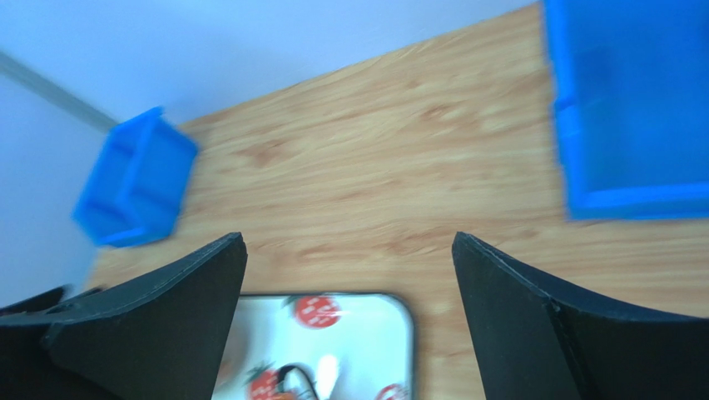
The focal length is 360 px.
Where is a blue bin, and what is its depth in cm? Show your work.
Pixel: (136, 168)
Endpoints: (112, 245), (166, 124)
Apparent size = sqrt((166 - 112)**2 + (245 - 124)**2) = 133 px
Real size ~ 24.6 cm
Distance = focal length * real size / apparent size = 360 * 24.6 / 133 = 66.6 cm
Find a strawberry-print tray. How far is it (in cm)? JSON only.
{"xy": [301, 329], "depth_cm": 43.7}
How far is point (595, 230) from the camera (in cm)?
33.4
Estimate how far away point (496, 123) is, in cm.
43.6
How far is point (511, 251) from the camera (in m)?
0.363
